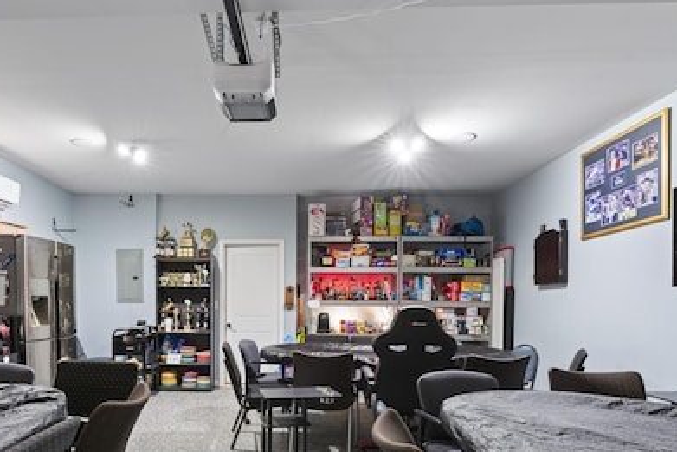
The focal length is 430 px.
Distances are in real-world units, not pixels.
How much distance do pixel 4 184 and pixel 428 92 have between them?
407 cm

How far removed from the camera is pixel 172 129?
3.76 meters

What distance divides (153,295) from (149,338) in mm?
645

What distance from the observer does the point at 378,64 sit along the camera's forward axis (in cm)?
293

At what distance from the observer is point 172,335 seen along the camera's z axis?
584 centimetres

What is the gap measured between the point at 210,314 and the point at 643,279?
4753 millimetres

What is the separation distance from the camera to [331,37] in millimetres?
2592

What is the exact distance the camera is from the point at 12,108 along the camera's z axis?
10.4 ft

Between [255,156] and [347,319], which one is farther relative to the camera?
[347,319]

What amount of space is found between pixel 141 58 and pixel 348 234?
3.93 meters

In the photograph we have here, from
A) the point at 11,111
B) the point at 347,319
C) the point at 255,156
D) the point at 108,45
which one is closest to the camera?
the point at 108,45

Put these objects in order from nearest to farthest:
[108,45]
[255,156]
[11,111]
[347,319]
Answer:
[108,45] → [11,111] → [255,156] → [347,319]

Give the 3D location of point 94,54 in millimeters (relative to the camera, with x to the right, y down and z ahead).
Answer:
(-1481, -1013, 2571)

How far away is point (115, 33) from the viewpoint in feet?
7.84

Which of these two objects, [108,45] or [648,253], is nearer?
[108,45]

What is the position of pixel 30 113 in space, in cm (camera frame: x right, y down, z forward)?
(-246, -88, 327)

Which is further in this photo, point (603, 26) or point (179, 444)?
point (179, 444)

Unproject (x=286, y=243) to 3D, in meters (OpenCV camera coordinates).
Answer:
(-0.80, 0.29, 6.26)

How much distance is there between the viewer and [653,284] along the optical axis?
3477 millimetres

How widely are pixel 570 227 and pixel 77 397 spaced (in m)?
4.58

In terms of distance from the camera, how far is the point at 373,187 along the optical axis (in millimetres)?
6157

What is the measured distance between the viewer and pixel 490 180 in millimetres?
5838

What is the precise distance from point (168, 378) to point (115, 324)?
111cm
